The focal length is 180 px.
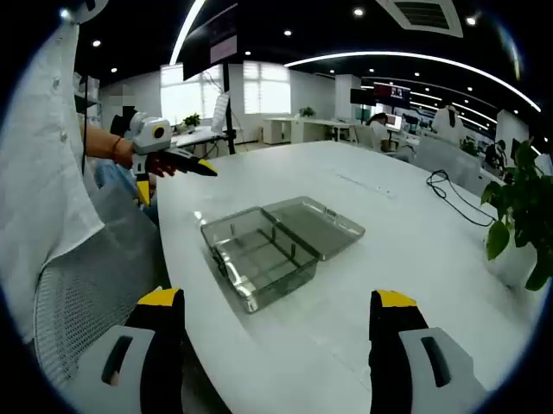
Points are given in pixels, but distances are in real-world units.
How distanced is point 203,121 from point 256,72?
83.97 inches

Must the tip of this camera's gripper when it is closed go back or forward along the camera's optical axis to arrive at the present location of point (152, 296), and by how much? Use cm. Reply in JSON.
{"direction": "back", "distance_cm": 4.2}

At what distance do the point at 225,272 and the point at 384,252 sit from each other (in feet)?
0.875

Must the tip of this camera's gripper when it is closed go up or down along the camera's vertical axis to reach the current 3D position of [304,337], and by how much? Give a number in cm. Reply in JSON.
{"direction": "down", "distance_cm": 8.2}

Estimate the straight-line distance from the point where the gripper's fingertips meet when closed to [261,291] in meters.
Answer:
0.067

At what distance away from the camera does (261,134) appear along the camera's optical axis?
5.071m

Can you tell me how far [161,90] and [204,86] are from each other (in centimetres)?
118.1

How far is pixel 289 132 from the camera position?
4.754 metres

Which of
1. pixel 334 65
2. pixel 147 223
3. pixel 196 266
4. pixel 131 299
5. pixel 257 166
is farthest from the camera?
pixel 334 65

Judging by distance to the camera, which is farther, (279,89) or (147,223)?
(279,89)

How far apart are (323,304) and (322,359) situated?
76 mm

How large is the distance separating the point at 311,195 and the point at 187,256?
335 mm

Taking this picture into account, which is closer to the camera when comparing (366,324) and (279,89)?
(366,324)

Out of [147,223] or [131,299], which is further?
[147,223]

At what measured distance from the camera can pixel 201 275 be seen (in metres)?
0.251

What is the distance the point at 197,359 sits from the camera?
141mm

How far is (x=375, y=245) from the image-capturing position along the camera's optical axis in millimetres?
299

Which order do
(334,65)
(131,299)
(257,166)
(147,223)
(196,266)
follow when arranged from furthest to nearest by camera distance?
(334,65)
(257,166)
(147,223)
(196,266)
(131,299)

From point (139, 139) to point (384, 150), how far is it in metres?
2.316

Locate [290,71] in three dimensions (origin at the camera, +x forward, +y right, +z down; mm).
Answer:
(4584, 444, -4500)

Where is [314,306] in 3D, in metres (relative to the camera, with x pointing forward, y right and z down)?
(0.207, 0.048, 0.122)

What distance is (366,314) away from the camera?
7.34 inches

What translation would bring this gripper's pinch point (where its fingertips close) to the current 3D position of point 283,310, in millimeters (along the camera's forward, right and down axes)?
(79, 5, 62)

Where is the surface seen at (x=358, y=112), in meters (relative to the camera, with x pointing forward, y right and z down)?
(3.135, 1.690, -2.062)

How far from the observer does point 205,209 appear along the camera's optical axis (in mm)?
425

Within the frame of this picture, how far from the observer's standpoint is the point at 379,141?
5.914 ft

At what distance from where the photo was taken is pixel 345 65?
4.011m
